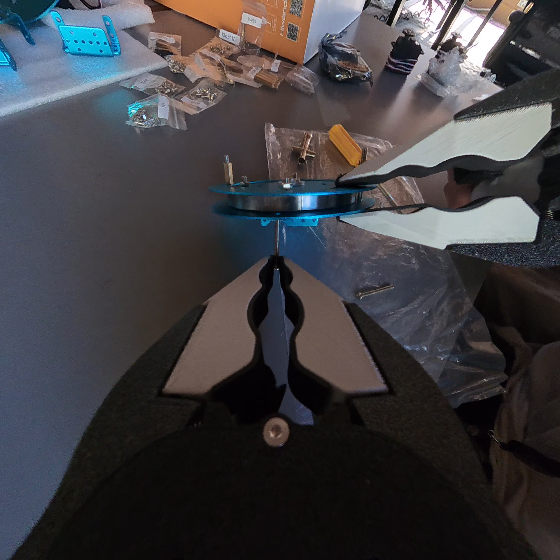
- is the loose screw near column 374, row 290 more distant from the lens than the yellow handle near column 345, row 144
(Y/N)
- N.
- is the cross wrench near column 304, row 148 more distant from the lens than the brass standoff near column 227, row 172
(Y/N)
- Y.
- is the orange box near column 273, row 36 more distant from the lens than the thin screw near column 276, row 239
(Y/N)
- Y.
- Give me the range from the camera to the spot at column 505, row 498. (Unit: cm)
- I'd say 23.1 cm.
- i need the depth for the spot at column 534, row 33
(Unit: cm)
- 134.6 cm or so.
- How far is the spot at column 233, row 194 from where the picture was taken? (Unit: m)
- The depth is 0.139 m.
